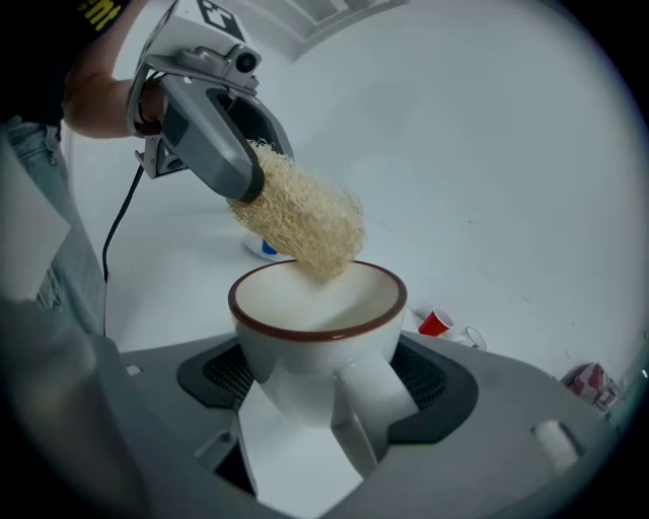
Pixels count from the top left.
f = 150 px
> Can you tell me whether pixel <282, 119> or pixel <225, 277> is closer to the camera? Answer in JSON.
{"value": "pixel <225, 277>"}
> I'm trying to tell which is farther from the camera, pixel <205, 238> or pixel <190, 210>. Answer in JSON.
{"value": "pixel <190, 210>"}
> Distance of pixel <448, 257> relative to pixel <282, 119>, in cm? Answer in JSON.
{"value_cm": 90}
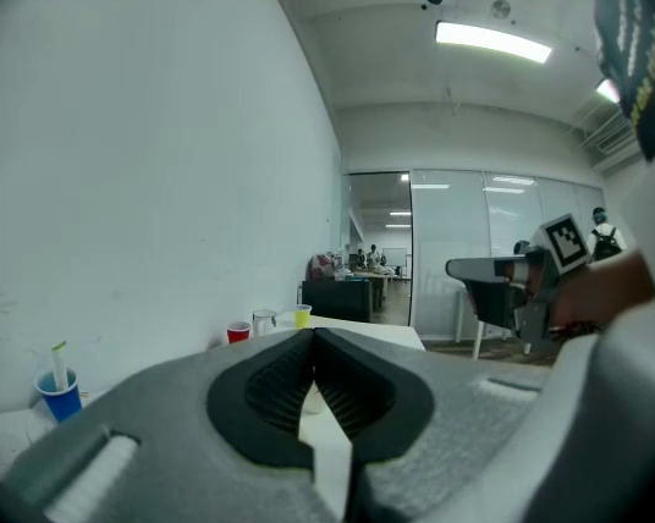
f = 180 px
> Can you tell me whether pixel <418, 216> or pixel <253, 245> is closer to the camera? Answer in JSON.
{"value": "pixel <253, 245>"}
> I'm trying to tell which is farther from the camera, pixel <435, 231> or pixel <320, 97>. Answer in JSON.
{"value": "pixel <435, 231>"}
> Distance of pixel <253, 245> relative to pixel <435, 231>, in cm? Answer in JSON.
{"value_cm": 244}
